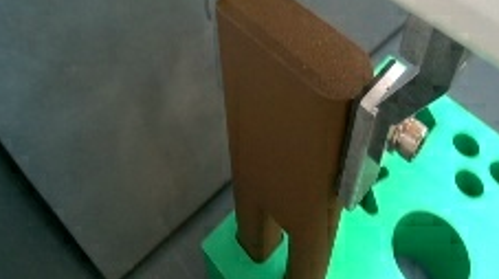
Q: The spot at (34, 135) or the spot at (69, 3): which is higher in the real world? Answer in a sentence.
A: Of the spot at (34, 135) and the spot at (69, 3), the spot at (69, 3) is higher.
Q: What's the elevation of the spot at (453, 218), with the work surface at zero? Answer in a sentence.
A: Relative to the work surface, the height of the spot at (453, 218) is 4.9 cm.
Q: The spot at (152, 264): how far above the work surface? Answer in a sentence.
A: Relative to the work surface, the height of the spot at (152, 264) is 0.0 cm.
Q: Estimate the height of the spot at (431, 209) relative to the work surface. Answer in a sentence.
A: The spot at (431, 209) is 4.9 cm above the work surface.
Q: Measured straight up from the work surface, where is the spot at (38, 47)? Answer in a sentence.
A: Measured up from the work surface, the spot at (38, 47) is at 10.6 cm.
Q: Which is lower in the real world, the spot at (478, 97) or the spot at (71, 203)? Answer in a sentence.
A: The one that's lower is the spot at (478, 97).
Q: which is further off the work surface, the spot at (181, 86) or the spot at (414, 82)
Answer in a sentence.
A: Of the spot at (181, 86) and the spot at (414, 82), the spot at (414, 82) is higher.
